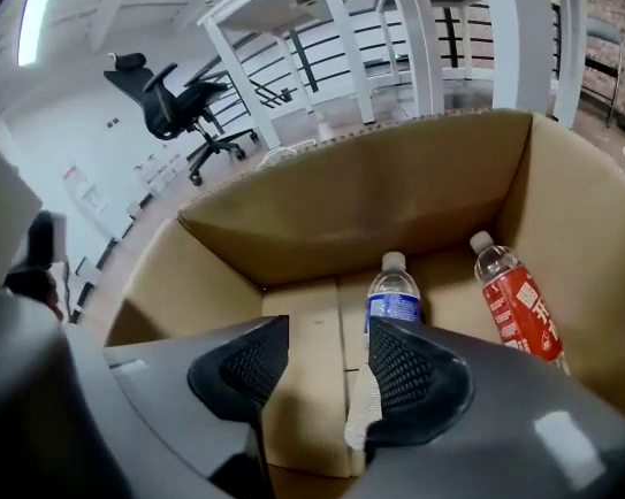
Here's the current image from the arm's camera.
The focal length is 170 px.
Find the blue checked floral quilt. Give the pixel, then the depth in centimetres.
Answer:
can't see any blue checked floral quilt
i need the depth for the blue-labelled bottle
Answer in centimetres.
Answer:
16.2
